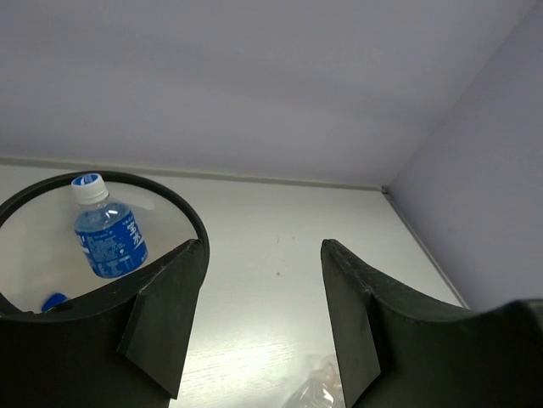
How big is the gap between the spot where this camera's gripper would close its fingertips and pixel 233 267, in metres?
0.514

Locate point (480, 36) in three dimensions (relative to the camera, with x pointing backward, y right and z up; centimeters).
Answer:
(-79.4, 50.0, 41.5)

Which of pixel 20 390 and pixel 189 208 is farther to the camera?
pixel 189 208

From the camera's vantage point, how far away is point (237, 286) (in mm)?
624

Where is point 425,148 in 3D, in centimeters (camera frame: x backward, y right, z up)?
(-100.8, 46.3, 18.4)

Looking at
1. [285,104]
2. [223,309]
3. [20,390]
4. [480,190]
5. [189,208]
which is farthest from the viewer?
[480,190]

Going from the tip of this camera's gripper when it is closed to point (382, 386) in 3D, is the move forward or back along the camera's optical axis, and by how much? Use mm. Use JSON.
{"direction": "back", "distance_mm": 79}

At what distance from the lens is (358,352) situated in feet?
0.280

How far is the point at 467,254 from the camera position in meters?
0.882

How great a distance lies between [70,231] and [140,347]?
34.9 cm

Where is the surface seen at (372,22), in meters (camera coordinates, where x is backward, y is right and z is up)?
(-0.683, 0.204, 0.386)

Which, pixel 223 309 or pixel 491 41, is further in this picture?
pixel 491 41

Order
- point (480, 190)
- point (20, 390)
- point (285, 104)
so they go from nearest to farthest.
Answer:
point (20, 390) < point (285, 104) < point (480, 190)

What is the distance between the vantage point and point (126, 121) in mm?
678

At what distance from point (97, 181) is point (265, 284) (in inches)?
15.11

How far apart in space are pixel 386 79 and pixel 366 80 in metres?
0.055

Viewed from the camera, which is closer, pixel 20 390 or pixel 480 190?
pixel 20 390

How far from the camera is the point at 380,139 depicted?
0.957m

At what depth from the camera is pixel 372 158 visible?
1.007 m

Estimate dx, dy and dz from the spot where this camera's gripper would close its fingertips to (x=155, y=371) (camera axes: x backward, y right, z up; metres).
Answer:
(0.058, -0.027, -0.029)

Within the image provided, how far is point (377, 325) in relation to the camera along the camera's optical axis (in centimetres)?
6.9

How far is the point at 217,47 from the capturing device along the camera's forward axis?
0.626 m

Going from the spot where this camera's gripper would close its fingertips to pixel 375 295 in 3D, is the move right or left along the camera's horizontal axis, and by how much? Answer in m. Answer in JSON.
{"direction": "right", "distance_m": 0.031}

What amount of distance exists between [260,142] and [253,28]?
27.0 cm

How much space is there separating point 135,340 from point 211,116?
702mm

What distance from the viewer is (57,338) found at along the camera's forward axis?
0.051m

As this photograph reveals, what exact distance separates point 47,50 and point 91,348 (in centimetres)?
65.9
